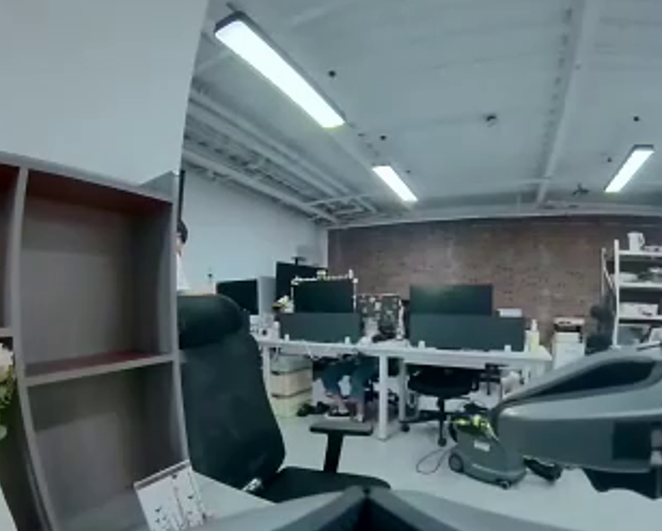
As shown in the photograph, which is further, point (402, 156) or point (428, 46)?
point (402, 156)

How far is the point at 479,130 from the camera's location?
313.8cm

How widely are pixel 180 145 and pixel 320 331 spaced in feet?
7.181

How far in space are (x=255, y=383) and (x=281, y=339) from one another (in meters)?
1.783

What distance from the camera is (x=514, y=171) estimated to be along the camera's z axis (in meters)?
3.921

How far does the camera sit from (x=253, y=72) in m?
2.477

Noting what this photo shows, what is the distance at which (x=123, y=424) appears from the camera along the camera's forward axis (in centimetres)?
52.9

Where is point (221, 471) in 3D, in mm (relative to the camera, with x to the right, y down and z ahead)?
(-377, 662, 904)

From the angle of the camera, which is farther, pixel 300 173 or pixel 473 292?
pixel 300 173

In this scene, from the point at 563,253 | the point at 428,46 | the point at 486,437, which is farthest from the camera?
the point at 563,253

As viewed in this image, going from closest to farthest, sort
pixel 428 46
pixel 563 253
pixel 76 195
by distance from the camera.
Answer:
pixel 76 195 < pixel 428 46 < pixel 563 253

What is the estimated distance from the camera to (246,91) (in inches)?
107.47

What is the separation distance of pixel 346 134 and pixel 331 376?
2477 mm

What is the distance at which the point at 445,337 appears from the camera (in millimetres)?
2205

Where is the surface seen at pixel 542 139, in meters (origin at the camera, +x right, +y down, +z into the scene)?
(2.214, -1.440, 3.056)

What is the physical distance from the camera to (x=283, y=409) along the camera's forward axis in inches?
116.33

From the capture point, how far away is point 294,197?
4.898 meters

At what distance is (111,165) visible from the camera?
22.59 inches

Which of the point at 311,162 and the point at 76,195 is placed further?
the point at 311,162

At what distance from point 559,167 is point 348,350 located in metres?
3.579

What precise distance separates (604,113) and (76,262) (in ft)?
12.437

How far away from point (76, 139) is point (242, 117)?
281.8 centimetres

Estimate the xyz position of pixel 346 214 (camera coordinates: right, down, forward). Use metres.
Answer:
(0.250, -0.865, 5.533)
